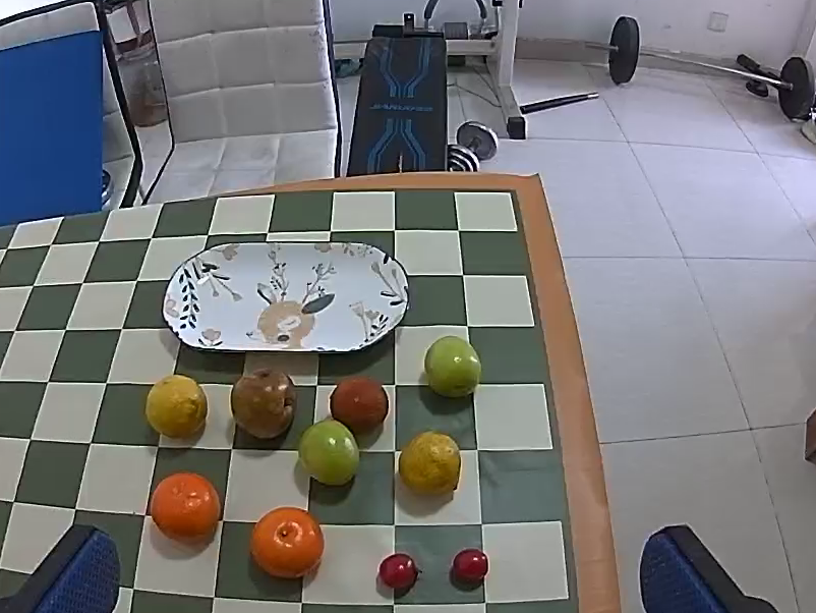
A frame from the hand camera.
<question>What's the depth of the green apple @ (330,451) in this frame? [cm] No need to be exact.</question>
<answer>56cm</answer>
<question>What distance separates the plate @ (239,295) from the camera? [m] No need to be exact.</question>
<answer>0.72m</answer>
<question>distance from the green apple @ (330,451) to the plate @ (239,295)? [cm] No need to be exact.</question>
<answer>25cm</answer>
